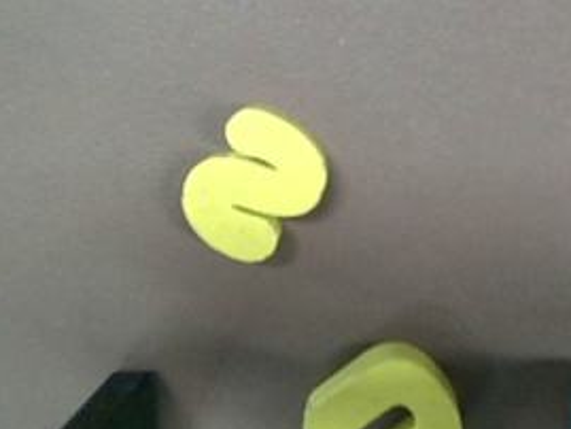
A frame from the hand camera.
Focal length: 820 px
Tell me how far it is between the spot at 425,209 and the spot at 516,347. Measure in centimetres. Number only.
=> 3.1
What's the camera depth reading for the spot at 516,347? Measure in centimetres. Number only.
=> 15.1
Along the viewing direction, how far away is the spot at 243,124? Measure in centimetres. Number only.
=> 14.2
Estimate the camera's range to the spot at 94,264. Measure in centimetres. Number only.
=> 15.8
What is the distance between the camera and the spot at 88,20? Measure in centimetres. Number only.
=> 14.9
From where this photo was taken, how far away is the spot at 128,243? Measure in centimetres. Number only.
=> 15.7
